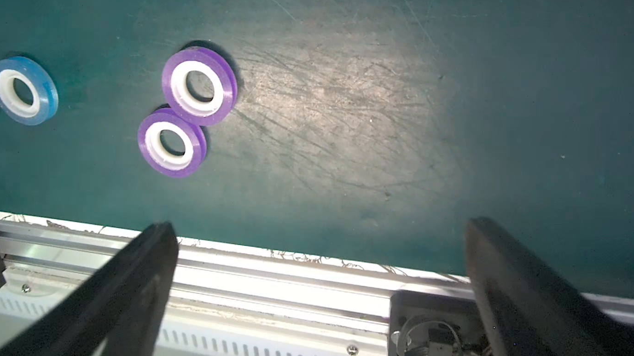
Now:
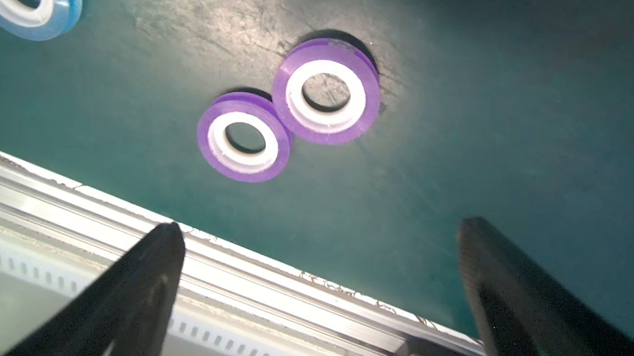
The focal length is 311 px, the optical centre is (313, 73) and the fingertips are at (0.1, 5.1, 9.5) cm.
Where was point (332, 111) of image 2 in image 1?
[212, 98]
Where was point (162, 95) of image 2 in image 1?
[118, 134]
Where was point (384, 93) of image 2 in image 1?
[236, 70]
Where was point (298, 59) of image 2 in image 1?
[169, 70]
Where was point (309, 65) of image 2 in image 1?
[176, 71]
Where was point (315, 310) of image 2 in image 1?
[299, 288]
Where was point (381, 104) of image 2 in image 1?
[237, 79]
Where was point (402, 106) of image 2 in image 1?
[254, 76]
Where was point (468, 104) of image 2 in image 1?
[291, 53]
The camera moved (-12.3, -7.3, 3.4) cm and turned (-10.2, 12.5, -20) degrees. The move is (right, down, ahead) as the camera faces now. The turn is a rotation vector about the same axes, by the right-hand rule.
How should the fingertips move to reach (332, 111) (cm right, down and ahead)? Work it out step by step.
Match in image 1: (212, 98)
Lens distortion: small
With the camera's turn undone = (212, 98) rotated by (10.2, -12.5, 20) degrees = (137, -10)
Parallax in x = 137 - 332 = -195 px
Pixels from centre = 137 - 313 = -176 px
Depth = (focal length * move right - pixels from centre * move ahead) / parallax = (311 * (-12.3) - (-176) * 3.4) / (-195) = (-3825.3 - (-598.4)) / (-195) = -3226.9 / (-195) = 16.5 cm
Right of the camera = (x - centre x) * depth / focal length = (332 - 313) * 16.5 / 311 = 1.0 cm
Down from the camera = (y - centre y) * depth / focal length = (111 - 73) * 16.5 / 311 = 2.0 cm
From the fingertips = (right, down, depth) - fingertips = (1.0, 2.0, 16.5) - (0.1, 5.1, 9.5) = (0.9, -3.1, 7.0) cm
Between the fingers? no
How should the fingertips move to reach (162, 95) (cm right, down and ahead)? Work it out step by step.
Match in image 1: (118, 134)
Lens distortion: small
With the camera's turn undone = (118, 134) rotated by (10.2, -12.5, 20) degrees = (6, -12)
Parallax in x = 6 - 162 = -156 px
Pixels from centre = 6 - 313 = -307 px
Depth = (focal length * move right - pixels from centre * move ahead) / parallax = (311 * (-12.3) - (-307) * 3.4) / (-156) = (-3825.3 - (-1043.8)) / (-156) = -2781.5 / (-156) = 17.8 cm
Right of the camera = (x - centre x) * depth / focal length = (162 - 313) * 17.8 / 311 = -8.6 cm
Down from the camera = (y - centre y) * depth / focal length = (95 - 73) * 17.8 / 311 = 1.3 cm
From the fingertips = (right, down, depth) - fingertips = (-8.6, 1.3, 17.8) - (0.1, 5.1, 9.5) = (-8.7, -3.8, 8.3) cm
Between the fingers? no
